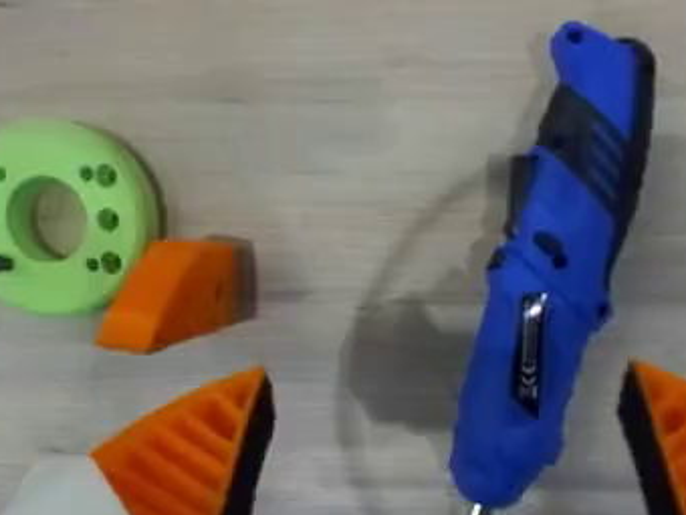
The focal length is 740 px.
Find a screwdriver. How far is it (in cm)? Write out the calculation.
Location: (553, 281)
Edges: (487, 274), (610, 305)
Apparent size = sqrt((610 - 487)**2 + (305 - 274)**2) = 127 px
Real size ~ 5.4 cm
Distance from the camera = focal length * real size / apparent size = 740 * 5.4 / 127 = 31.5 cm
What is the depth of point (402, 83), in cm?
33.2
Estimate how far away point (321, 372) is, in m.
0.354
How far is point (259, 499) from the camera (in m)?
0.363
